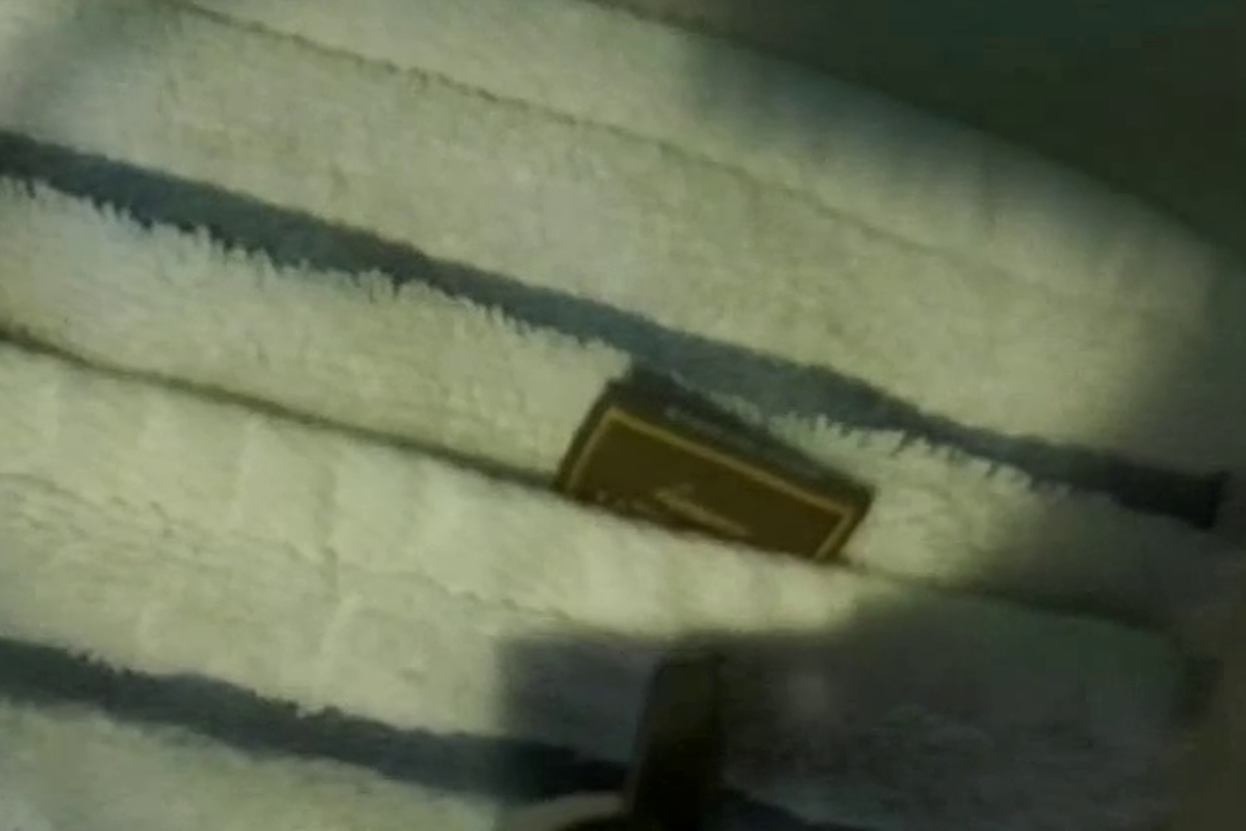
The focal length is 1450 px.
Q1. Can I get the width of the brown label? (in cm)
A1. 1.3

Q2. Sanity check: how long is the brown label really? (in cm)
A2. 3.2

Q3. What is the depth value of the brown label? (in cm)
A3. 15.9

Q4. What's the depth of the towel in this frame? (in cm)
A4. 15.8

